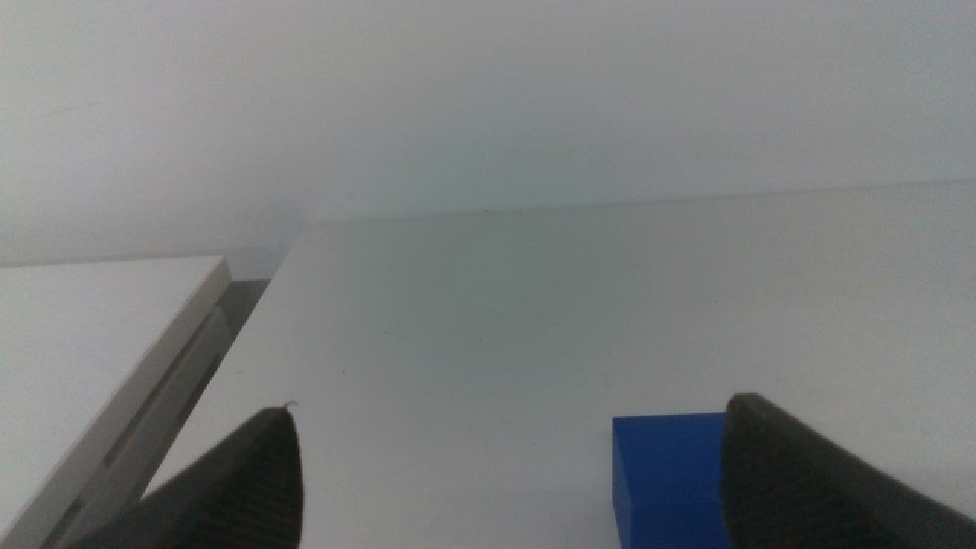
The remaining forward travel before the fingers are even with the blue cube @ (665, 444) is 14.5 cm.
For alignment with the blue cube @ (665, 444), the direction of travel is right.
